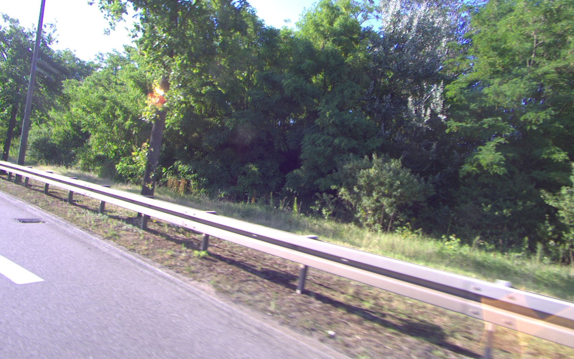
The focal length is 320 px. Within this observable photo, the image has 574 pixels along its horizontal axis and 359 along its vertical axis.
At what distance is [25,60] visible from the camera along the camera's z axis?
13.1m

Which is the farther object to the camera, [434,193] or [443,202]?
[443,202]

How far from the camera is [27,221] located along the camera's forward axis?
7.01 m

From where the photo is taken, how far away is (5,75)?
13.2 meters

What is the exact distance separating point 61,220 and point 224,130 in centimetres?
1103

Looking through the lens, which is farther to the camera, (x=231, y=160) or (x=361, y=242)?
(x=231, y=160)

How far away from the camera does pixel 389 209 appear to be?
993cm

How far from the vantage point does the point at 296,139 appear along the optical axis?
14.6m

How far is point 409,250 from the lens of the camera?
8.02 meters

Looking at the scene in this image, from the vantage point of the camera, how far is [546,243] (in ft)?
31.8

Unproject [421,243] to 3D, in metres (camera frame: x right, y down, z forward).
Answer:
(3.74, 1.70, 8.98)

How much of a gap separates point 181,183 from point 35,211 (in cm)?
801

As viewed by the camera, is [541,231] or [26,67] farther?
[26,67]

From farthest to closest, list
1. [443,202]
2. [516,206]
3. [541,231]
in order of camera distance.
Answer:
[443,202], [516,206], [541,231]

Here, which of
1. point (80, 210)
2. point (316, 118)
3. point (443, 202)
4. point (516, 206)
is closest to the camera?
point (80, 210)

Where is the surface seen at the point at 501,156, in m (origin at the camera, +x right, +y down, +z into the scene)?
(7.68, -0.77, 11.59)

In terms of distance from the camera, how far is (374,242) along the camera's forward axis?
8578 millimetres

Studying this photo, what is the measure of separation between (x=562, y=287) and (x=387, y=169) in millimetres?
5341

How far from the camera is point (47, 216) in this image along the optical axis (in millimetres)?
7201

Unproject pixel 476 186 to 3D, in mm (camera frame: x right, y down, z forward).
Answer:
(6630, 233, 11327)

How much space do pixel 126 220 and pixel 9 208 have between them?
3.54m

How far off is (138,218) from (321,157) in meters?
7.42

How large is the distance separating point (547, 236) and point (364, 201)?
5734mm
